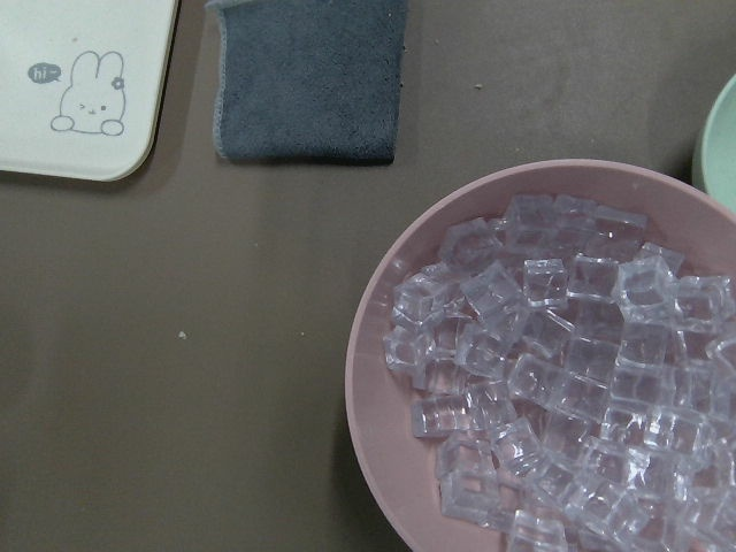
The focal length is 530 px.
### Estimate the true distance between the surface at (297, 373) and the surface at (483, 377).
About 4.9 inches apart.

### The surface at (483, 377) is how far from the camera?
Looks like 11.4 inches.

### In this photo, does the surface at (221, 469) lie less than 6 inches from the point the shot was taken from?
No

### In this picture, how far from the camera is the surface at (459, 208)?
It's roughly 9.9 inches from the lens.

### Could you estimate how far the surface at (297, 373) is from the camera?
Estimated at 13.7 inches.

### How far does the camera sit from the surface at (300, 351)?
Looks like 13.7 inches.

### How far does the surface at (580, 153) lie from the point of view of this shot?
About 13.1 inches.

